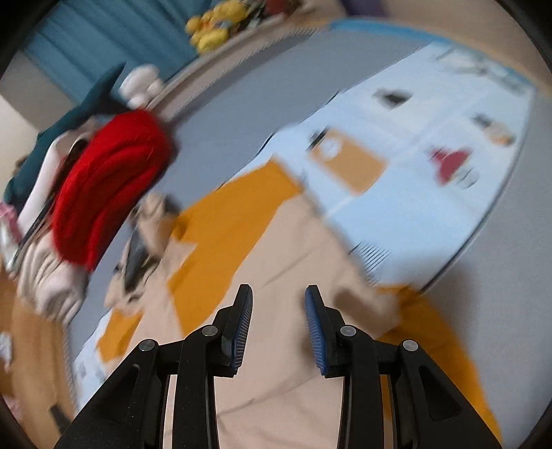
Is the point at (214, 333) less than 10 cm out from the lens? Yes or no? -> yes
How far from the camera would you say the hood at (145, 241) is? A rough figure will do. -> 30 cm
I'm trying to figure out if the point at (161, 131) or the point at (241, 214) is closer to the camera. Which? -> the point at (241, 214)
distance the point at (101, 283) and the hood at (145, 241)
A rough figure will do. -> 41 cm
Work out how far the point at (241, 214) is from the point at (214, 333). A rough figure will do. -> 22 cm
